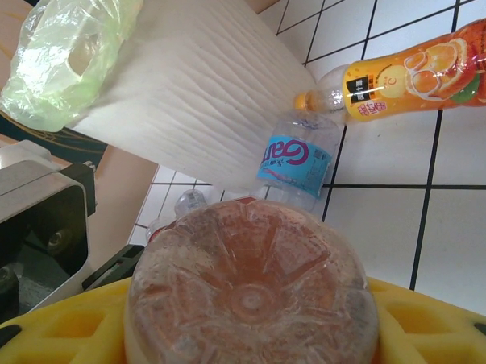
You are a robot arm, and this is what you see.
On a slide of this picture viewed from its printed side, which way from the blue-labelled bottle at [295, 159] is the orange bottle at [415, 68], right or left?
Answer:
Right.
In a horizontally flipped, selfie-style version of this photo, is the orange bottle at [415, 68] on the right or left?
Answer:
Left.
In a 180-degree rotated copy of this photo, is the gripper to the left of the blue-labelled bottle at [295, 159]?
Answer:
No.
